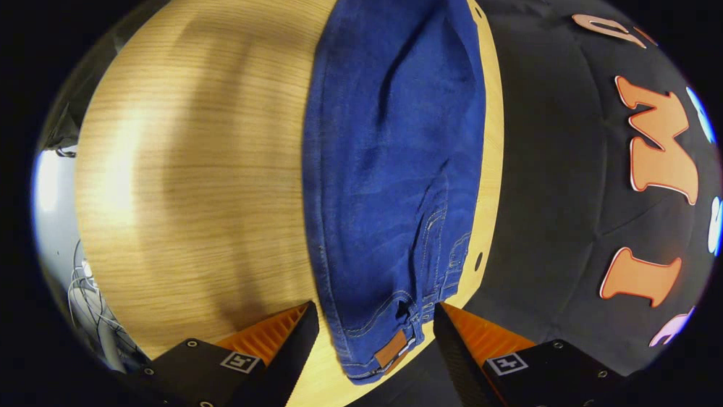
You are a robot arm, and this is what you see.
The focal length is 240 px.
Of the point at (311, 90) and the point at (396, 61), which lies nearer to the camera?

the point at (311, 90)

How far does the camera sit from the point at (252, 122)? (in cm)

9.5 centimetres

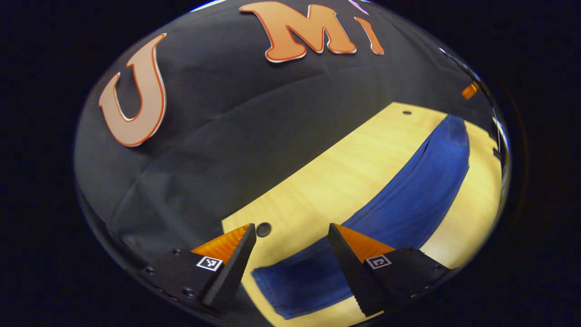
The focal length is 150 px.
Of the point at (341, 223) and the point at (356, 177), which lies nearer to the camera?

the point at (341, 223)

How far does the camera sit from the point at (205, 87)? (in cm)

22.6 centimetres

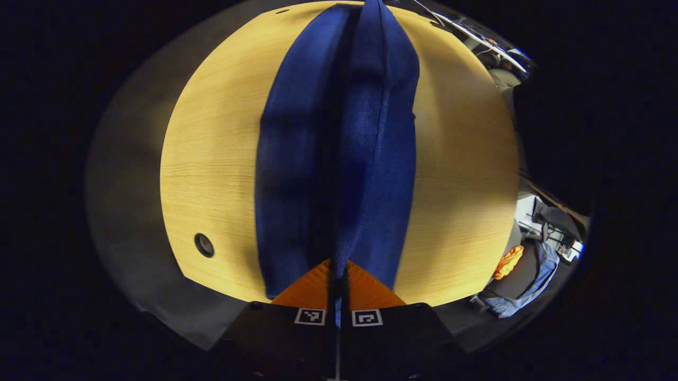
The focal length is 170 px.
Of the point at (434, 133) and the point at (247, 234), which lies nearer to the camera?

the point at (434, 133)

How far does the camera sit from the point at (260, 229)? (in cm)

17.7 centimetres

